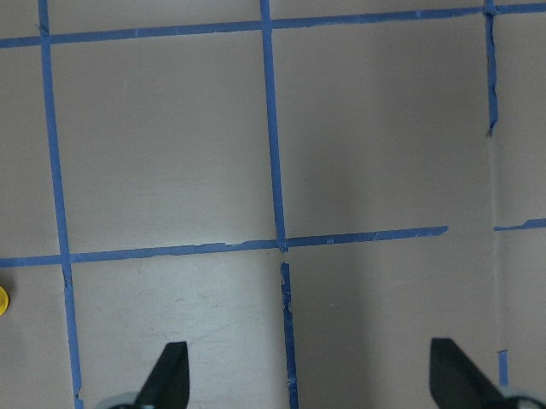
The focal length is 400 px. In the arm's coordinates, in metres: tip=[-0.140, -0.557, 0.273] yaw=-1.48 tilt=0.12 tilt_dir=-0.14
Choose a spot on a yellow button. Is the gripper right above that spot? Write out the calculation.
Yellow button: at (4, 300)
Going straight down, the gripper lands at: (282, 257)
Error right in the picture ≈ -0.305 m
Error up in the picture ≈ -0.038 m
Picture right, in the arm's axes = (cos(yaw), sin(yaw)) = (cos(-1.48), sin(-1.48)) = (0.091, -0.996)
Picture up, in the arm's axes = (-sin(yaw), cos(yaw)) = (0.996, 0.091)
Move = error right × picture right + error up × picture up = -0.305 × (0.091, -0.996) + (-0.038) × (0.996, 0.091) = (-0.066, 0.300) m
Target = tip + move = (-0.140, -0.557) + (-0.066, 0.300) = (-0.206, -0.257) m
Distance to move = √((-0.066)² + 0.300²) = 0.307 m
Lined up (within 0.02 m)? 0.307 ≥ 0.02, so no
